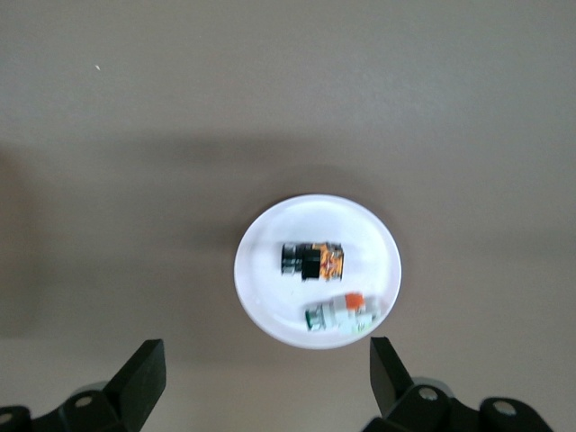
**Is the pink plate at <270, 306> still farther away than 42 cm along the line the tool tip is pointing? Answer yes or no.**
no

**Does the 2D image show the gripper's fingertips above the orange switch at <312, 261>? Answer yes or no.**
no

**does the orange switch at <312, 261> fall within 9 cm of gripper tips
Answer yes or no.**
no

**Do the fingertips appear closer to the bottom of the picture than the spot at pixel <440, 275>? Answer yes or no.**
yes

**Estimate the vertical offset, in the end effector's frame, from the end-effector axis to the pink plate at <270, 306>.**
7.5 cm down

